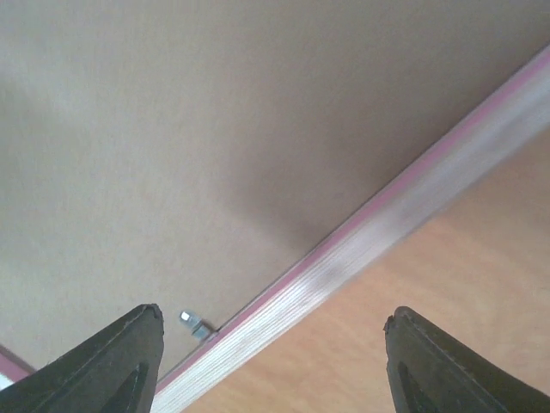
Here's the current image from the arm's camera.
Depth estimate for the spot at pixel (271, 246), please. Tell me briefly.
The spot at pixel (271, 246) sits about 14.2cm away.

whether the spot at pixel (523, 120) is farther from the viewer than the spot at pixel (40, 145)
No.

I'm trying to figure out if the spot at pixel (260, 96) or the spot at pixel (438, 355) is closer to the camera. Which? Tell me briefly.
The spot at pixel (438, 355), by the look of it.

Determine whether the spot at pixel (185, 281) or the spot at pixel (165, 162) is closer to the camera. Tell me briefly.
The spot at pixel (165, 162) sits closer.

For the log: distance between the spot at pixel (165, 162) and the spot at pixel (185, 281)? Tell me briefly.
5.7cm or so.

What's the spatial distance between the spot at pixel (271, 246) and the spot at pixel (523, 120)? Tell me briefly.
Looks like 9.8cm.

